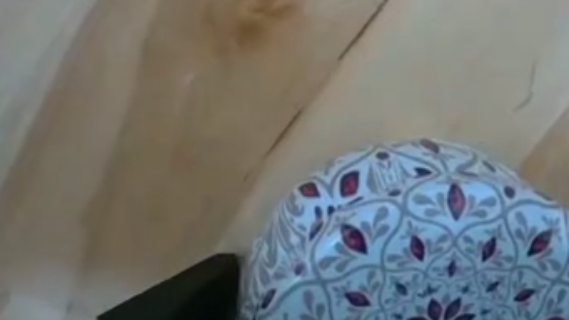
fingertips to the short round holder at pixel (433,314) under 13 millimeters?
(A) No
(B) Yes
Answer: A
